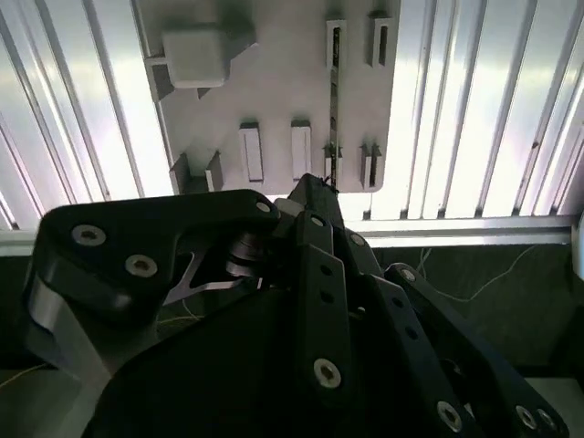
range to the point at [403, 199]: 0.382 m.
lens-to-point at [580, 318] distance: 1.576 m.
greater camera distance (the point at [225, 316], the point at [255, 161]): The point at [255, 161].
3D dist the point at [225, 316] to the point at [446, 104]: 0.322 m.
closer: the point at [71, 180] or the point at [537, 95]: The point at [537, 95].
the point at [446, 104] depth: 0.328 m.
